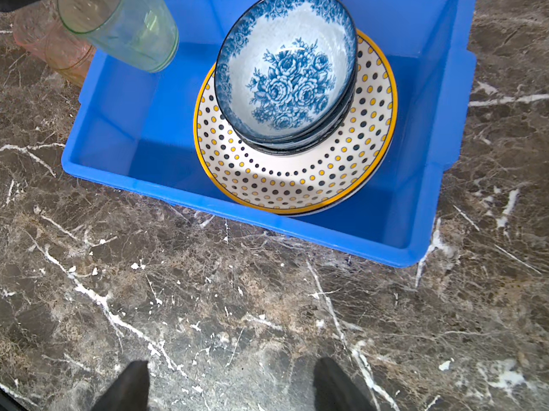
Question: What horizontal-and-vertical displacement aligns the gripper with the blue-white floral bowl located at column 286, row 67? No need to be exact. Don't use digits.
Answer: Right: fifty-six millimetres; up: seventy-seven millimetres.

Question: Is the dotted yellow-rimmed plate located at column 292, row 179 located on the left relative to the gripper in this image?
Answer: No.

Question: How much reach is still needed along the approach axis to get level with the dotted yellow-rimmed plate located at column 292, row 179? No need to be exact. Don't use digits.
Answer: Two hundred twenty-five millimetres.

